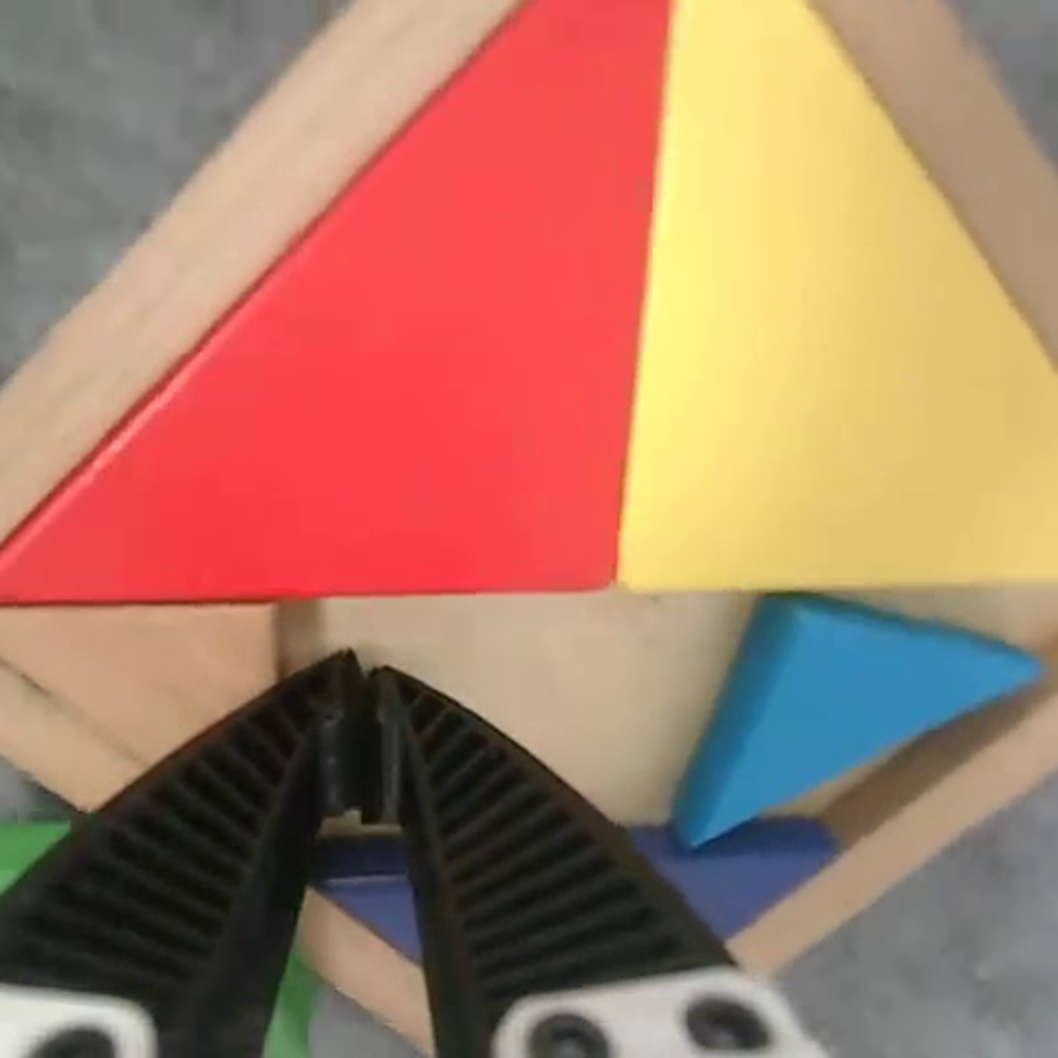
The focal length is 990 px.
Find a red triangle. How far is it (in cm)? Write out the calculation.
Location: (402, 419)
Edges: (280, 262), (610, 580)
Size in pixels = sqrt((610 - 280)^2 + (580 - 262)^2) = 458 px
Actual size: about 5.9 cm
Depth = focal length * actual size / size in pixels = 990 * 5.9 / 458 = 12.8 cm
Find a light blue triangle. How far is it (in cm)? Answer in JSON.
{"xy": [834, 682], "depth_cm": 13.9}
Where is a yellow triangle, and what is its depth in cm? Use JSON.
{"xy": [858, 417], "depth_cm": 12.7}
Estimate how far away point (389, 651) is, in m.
0.140
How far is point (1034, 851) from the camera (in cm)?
16.4
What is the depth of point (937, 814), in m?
0.152
